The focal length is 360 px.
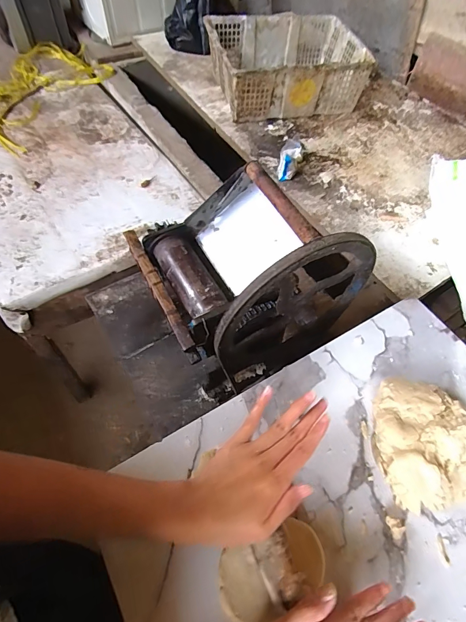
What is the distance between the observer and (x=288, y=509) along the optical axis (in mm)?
320

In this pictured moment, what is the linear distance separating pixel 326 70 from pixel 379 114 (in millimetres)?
271

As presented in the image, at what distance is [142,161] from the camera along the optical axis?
106.1 centimetres

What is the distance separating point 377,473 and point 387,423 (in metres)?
0.06

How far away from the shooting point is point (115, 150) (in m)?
1.07

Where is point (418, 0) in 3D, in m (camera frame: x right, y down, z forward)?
(0.630, -1.053, 1.143)

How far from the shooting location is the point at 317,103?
113.5 centimetres

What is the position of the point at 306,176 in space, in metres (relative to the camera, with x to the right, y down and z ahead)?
(0.212, -0.382, 0.997)

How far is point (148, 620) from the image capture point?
0.33 metres

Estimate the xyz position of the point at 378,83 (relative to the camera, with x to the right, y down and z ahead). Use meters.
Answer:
(0.557, -0.870, 1.309)

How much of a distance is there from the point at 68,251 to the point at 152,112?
599 mm

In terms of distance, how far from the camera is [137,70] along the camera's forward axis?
1405mm

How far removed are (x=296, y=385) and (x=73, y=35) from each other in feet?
5.89

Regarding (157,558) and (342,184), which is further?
(342,184)

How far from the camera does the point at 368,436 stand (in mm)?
409

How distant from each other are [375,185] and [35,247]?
0.90 metres

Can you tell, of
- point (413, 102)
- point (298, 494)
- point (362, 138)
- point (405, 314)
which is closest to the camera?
point (298, 494)

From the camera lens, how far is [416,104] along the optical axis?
1.24 m

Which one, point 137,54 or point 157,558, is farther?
point 137,54

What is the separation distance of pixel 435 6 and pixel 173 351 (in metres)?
1.42

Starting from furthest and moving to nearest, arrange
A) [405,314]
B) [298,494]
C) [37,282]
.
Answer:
[37,282] > [405,314] > [298,494]

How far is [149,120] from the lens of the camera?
1152 millimetres

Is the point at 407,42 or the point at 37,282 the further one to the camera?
the point at 407,42
